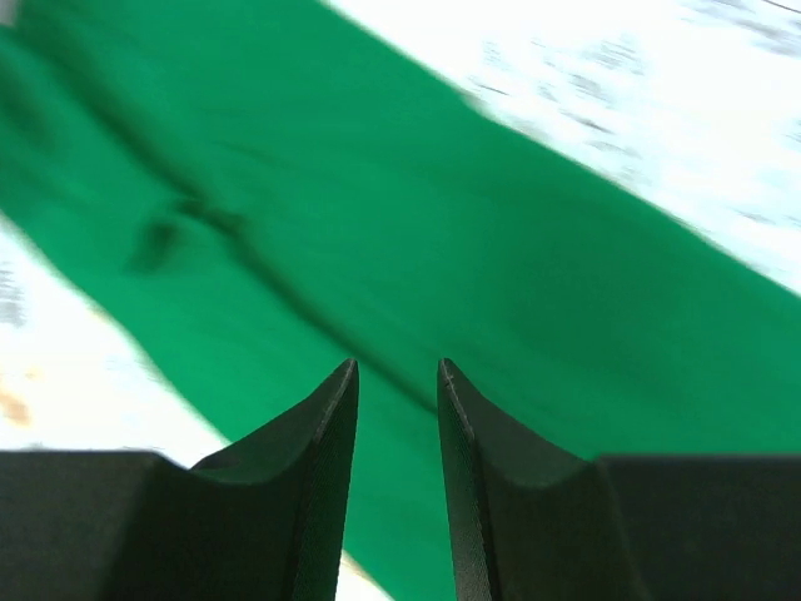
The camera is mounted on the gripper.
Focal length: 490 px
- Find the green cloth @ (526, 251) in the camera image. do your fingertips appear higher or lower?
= lower
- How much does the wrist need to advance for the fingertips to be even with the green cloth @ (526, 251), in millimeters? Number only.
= 86
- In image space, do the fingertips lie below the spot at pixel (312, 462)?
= no
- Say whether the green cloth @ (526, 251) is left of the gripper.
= no
